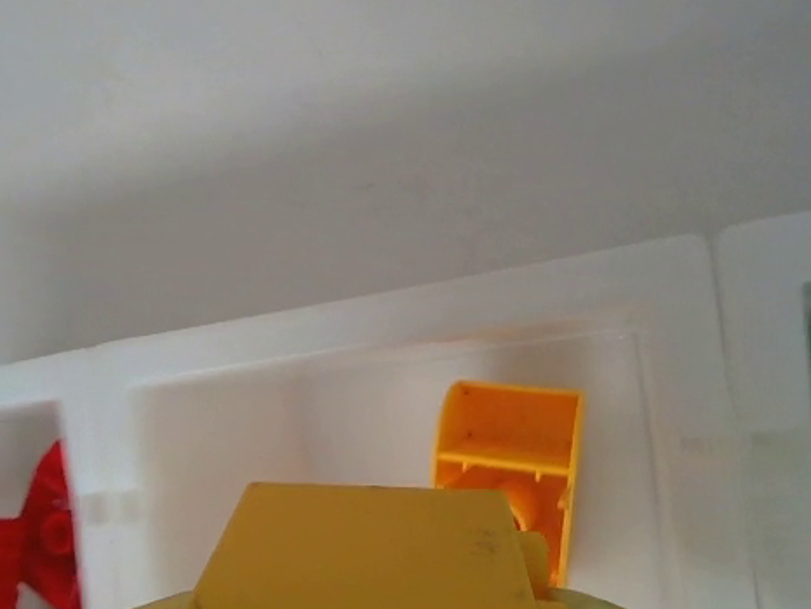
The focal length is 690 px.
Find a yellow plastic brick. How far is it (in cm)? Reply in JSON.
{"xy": [507, 437], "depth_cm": 16.1}
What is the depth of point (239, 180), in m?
0.222
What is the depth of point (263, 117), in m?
0.218
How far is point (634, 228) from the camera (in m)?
0.180
